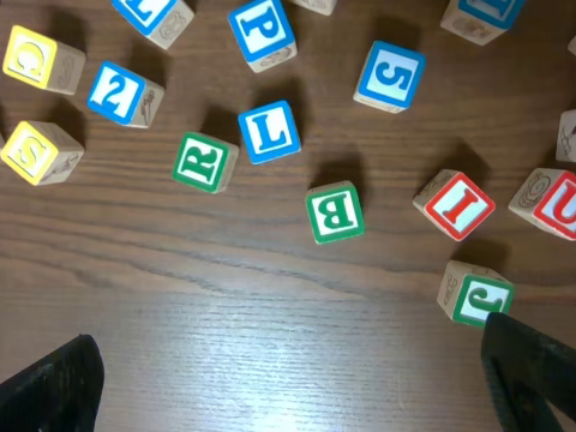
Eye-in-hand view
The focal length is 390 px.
<question>Which one is more in the foreground, pixel column 418, row 287 or pixel column 519, row 365?</question>
<answer>Pixel column 519, row 365, it seems.</answer>
<question>What's the length of the vector from pixel column 315, row 143 to pixel column 399, row 208?</question>
<answer>The distance is about 6.9 centimeters.</answer>
<question>distance from pixel column 481, row 396 to pixel column 418, row 287?</question>
<answer>It comes to 9.2 centimeters.</answer>
<question>depth from camera for pixel column 481, row 396</question>
<answer>Maybe 27.4 centimeters.</answer>
<question>How far away does pixel column 315, row 143 sit from the point where this was shot?</question>
<answer>Depth: 25.3 centimeters.</answer>
<question>Depth to pixel column 286, row 317, please.</question>
<answer>Its depth is about 27.5 centimeters.</answer>
<question>How far from the camera would you say pixel column 295, row 327 is?</question>
<answer>About 27.6 centimeters.</answer>
